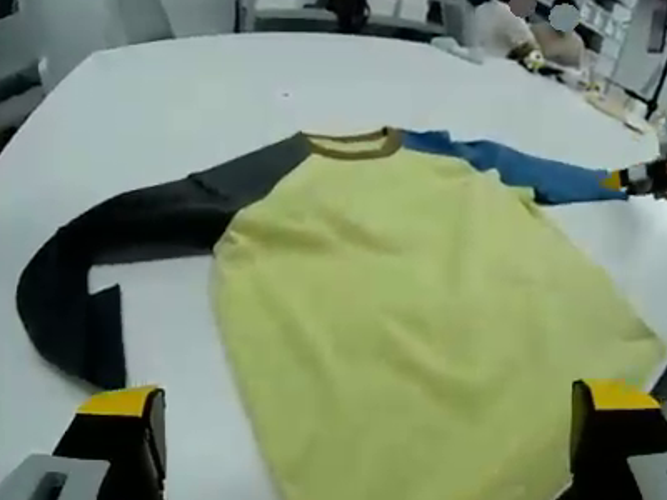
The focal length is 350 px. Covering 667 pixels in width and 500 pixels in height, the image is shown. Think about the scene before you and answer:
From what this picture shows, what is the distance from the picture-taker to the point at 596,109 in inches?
37.80

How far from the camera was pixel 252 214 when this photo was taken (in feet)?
0.90

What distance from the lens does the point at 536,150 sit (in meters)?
0.51

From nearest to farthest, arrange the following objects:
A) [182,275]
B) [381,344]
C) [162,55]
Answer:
[381,344], [182,275], [162,55]

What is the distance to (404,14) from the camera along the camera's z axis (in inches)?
80.75

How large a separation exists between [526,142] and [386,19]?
6.669 ft

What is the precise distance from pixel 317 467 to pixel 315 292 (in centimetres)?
12.2

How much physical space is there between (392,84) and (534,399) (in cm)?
62.5

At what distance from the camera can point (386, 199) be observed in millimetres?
340

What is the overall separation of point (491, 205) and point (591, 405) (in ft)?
1.03

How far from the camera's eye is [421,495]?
0.15 meters

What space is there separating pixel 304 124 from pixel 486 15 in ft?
6.15

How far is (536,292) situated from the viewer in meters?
0.27

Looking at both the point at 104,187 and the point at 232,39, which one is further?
the point at 232,39

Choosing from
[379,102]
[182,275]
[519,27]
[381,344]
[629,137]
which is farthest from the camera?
[519,27]

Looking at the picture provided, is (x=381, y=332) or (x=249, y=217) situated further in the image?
(x=249, y=217)

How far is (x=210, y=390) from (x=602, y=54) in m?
5.14

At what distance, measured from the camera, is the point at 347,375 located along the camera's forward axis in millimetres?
207

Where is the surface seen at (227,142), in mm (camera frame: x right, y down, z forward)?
(-128, -126, 397)

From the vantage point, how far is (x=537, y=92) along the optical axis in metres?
0.89

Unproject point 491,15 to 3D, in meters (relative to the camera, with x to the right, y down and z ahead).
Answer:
(0.887, -1.357, 1.571)

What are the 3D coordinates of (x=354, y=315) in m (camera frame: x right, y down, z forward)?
(0.014, 0.045, 0.240)

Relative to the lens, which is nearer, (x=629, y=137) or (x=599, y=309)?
(x=599, y=309)
